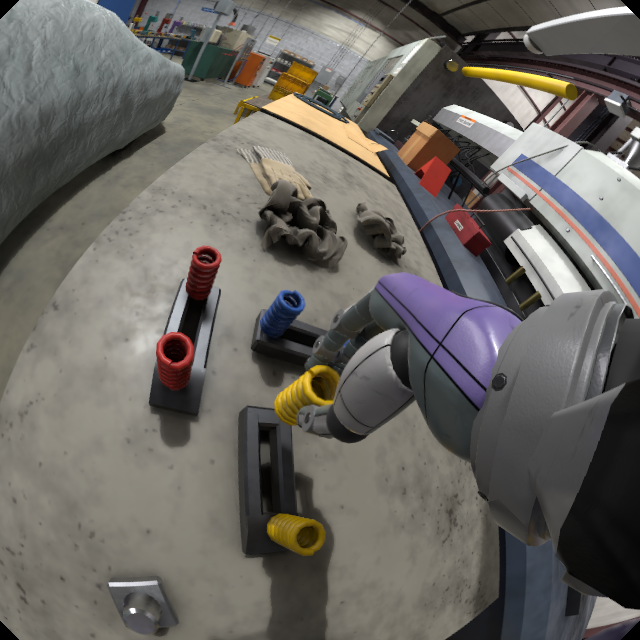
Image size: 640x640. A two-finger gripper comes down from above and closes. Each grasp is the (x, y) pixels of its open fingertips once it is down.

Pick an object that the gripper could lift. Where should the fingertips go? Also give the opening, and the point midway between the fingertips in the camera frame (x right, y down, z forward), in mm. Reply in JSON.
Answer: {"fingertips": [[106, 612], [176, 590]], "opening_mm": 75, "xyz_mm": [-146, 231, 86]}

